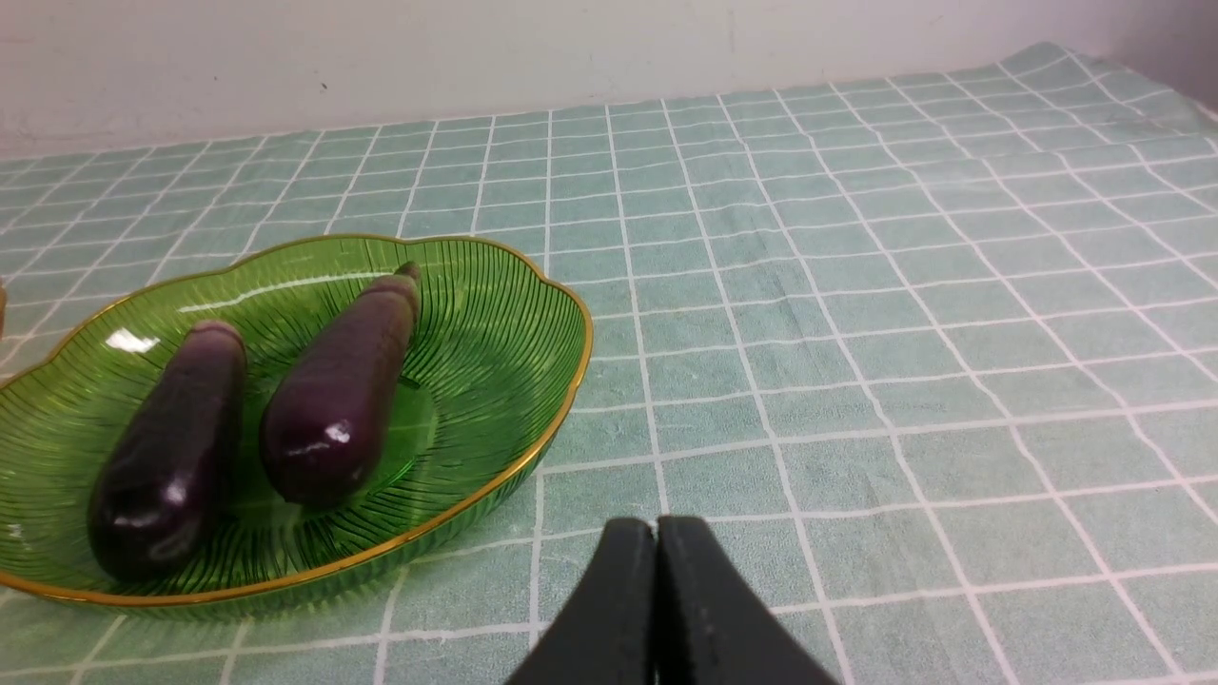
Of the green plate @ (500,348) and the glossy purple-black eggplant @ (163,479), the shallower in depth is the glossy purple-black eggplant.
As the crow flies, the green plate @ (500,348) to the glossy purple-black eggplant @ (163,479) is 6.3 inches.
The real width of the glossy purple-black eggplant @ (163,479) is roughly 1.8 inches.
